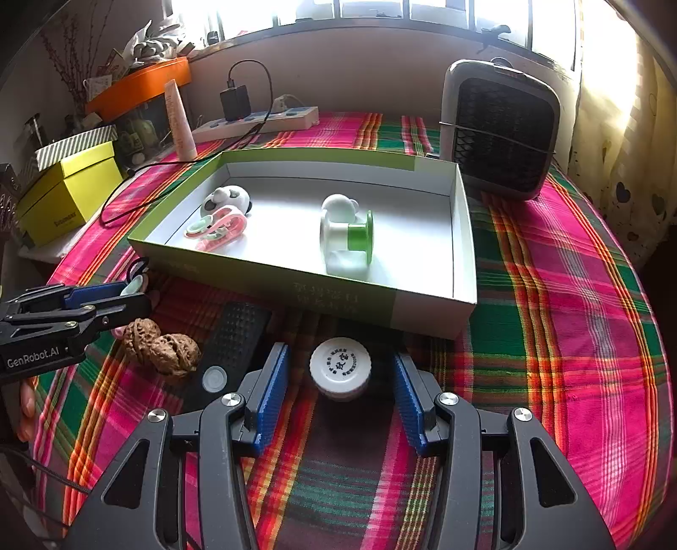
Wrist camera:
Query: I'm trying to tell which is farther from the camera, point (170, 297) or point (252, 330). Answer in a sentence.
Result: For point (170, 297) versus point (252, 330), the deeper object is point (170, 297).
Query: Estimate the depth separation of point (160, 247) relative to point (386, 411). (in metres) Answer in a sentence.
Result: The difference in camera distance, point (160, 247) minus point (386, 411), is 0.035 m.
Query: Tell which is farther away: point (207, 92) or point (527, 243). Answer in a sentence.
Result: Looking at point (207, 92) and point (527, 243), the one further back is point (207, 92).
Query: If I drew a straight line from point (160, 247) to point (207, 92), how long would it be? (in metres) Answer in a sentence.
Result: The distance separating point (160, 247) and point (207, 92) is roughly 0.576 m.
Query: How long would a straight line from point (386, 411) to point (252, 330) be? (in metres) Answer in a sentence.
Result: Going straight from point (386, 411) to point (252, 330) covers 0.073 m.
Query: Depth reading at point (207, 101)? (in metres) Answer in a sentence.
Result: Looking through the camera, point (207, 101) is about 0.468 m away.
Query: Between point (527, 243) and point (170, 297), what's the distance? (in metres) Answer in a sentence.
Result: In the real scene, point (527, 243) and point (170, 297) are separated by 0.282 m, point to point.
